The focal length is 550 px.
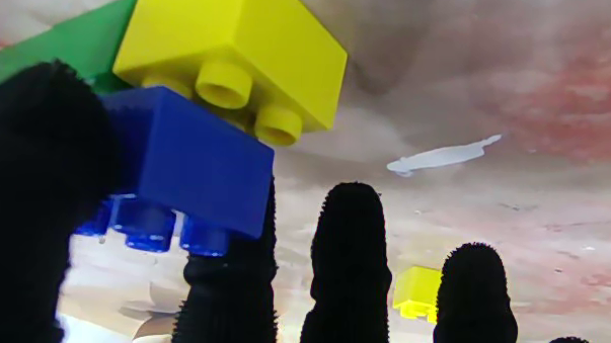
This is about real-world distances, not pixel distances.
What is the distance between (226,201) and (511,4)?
2.56 inches

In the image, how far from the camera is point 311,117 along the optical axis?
0.372ft

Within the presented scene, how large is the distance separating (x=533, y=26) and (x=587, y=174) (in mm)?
72

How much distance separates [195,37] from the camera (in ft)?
0.33

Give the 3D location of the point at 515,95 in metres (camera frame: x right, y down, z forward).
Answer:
(0.048, -0.017, 0.128)

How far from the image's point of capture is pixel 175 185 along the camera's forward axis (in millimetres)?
101

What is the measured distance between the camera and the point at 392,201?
0.21m

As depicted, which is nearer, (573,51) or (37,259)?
(37,259)

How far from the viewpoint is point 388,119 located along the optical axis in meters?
0.15

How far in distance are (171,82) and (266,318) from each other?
0.192 ft

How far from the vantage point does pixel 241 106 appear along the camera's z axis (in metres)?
0.10

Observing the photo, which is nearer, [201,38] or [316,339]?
[201,38]

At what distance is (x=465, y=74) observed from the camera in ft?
0.41

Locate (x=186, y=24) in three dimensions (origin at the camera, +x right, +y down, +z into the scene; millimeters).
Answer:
(-21, -26, 102)

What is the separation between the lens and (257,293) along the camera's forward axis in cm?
13.0

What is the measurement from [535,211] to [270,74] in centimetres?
13.0

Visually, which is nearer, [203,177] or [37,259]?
[37,259]

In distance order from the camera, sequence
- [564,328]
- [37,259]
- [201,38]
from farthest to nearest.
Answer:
[564,328]
[201,38]
[37,259]

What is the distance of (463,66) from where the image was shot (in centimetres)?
12.1

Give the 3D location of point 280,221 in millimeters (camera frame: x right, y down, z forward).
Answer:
(-12, 23, 257)

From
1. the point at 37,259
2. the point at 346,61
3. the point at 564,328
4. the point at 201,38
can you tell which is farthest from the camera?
the point at 564,328

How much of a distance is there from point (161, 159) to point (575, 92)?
0.09 metres
